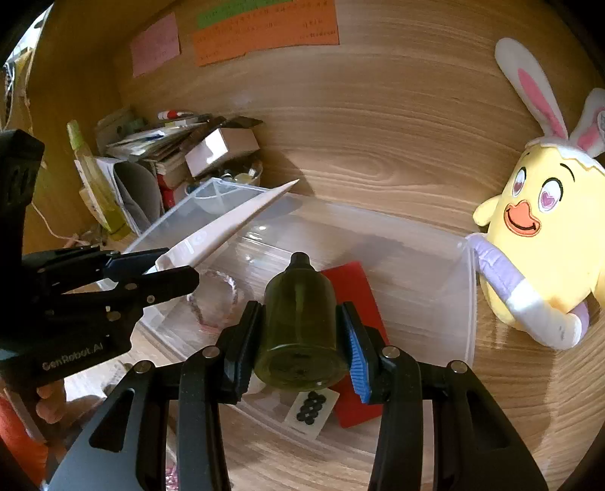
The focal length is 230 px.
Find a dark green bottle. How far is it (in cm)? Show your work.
Pixel: (298, 317)
Edge pixels: (262, 329), (336, 315)
Span in pixels = √((336 − 262)² + (329 − 315)²) = 75 px
Actual span ≈ 3.3 cm
Depth = focal length × actual span / span in pixels = 230 × 3.3 / 75 = 10.1 cm
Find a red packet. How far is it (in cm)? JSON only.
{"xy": [351, 286], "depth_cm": 18.2}
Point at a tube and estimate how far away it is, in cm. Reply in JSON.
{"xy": [235, 223], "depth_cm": 15.5}
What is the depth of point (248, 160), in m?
0.296
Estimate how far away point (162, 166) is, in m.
0.255
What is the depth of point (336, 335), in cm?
9.4
